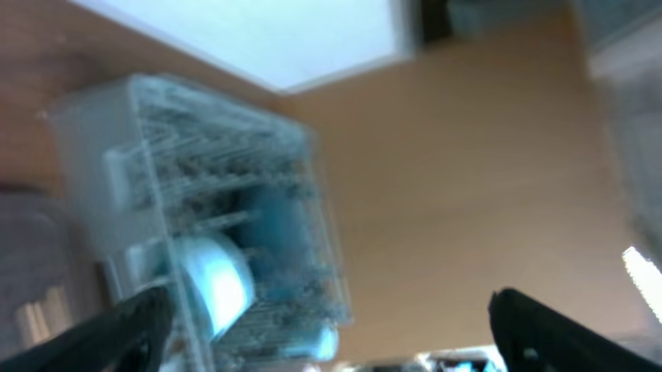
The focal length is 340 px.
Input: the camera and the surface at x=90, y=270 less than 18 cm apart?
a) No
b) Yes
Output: a) No
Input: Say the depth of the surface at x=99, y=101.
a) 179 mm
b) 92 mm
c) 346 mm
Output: c) 346 mm
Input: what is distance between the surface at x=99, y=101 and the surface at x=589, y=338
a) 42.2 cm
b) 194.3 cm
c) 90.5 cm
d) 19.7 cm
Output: a) 42.2 cm
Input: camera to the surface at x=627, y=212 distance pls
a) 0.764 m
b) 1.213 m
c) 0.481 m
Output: a) 0.764 m
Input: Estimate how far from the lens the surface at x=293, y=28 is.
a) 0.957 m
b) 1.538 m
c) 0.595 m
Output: c) 0.595 m
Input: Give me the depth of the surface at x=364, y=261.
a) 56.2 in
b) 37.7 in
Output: b) 37.7 in
